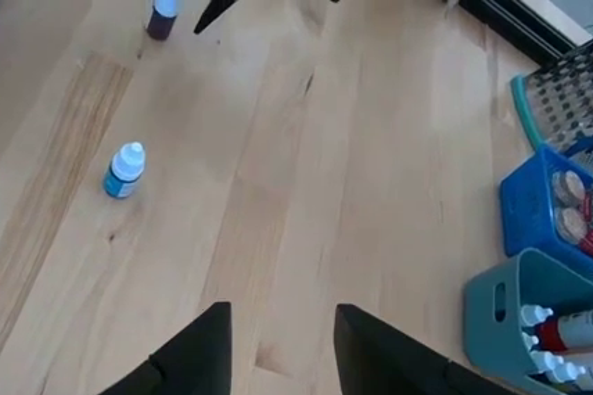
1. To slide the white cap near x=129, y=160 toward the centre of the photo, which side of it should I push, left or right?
left
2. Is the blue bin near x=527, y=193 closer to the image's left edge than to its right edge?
no
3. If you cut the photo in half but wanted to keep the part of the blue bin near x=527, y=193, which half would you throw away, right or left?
left
